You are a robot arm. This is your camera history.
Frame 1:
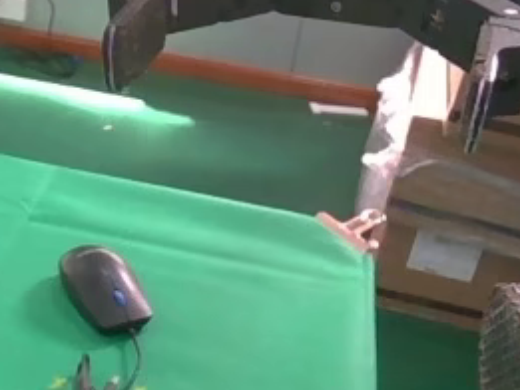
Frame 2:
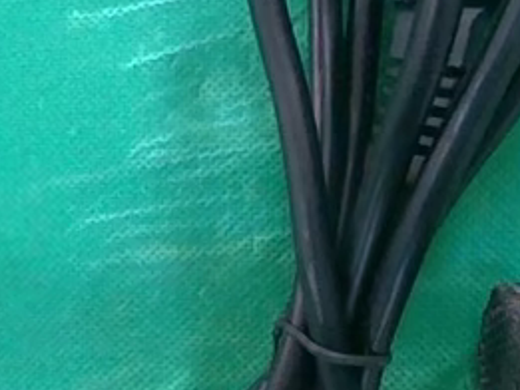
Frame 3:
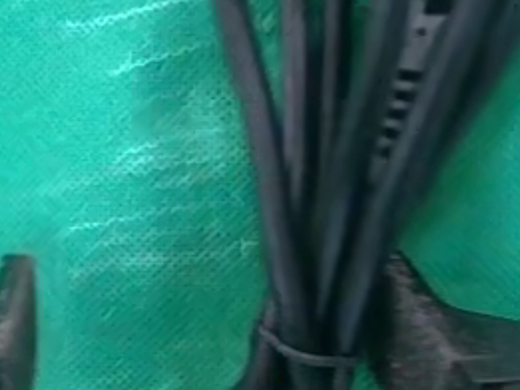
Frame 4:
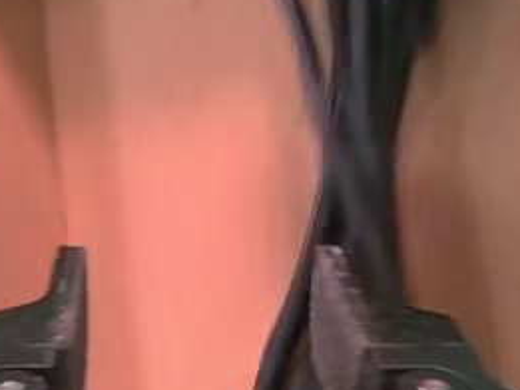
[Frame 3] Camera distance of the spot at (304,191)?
0.15 m
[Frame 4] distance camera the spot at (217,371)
0.28 m
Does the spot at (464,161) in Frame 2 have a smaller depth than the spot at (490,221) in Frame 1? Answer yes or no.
yes
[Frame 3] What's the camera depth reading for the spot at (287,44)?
0.15 m
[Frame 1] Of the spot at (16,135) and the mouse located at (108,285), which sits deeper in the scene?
the spot at (16,135)
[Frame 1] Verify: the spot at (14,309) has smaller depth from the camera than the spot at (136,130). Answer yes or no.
yes
